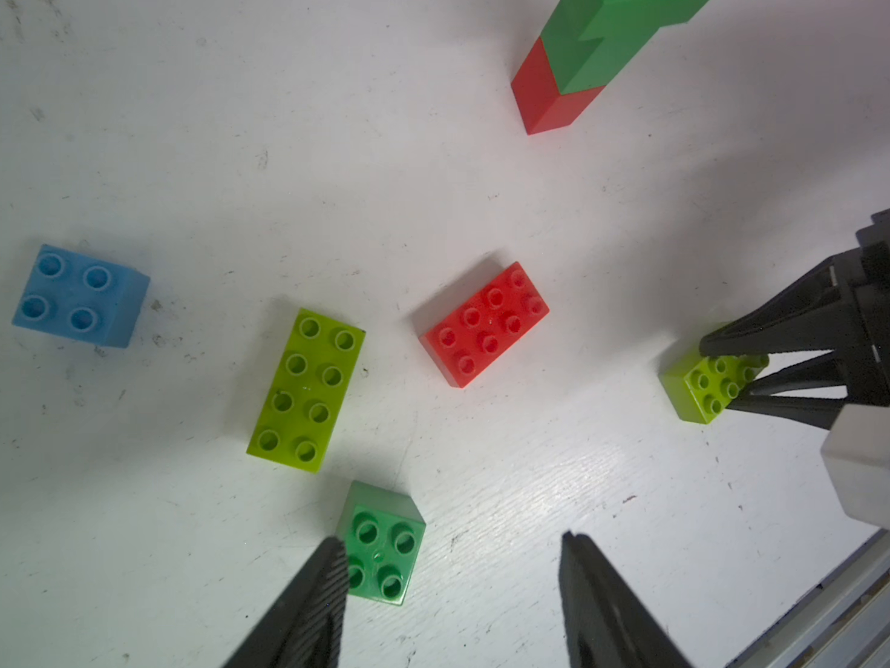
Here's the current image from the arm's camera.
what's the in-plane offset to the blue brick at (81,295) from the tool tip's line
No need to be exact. Left: 150 mm, then up: 25 mm
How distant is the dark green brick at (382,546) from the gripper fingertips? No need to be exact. ~84 mm
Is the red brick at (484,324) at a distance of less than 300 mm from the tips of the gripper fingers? Yes
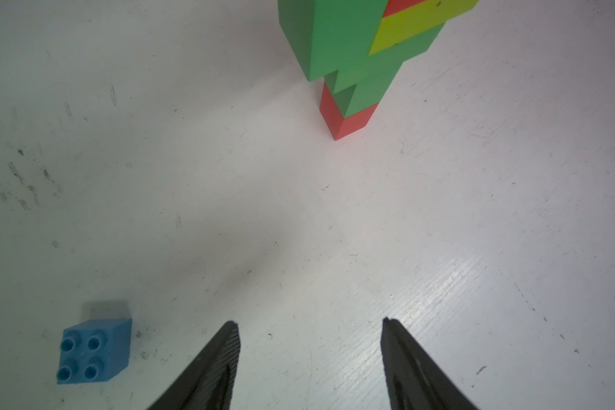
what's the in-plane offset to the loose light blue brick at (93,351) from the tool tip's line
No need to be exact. Left: 142 mm, then down: 59 mm
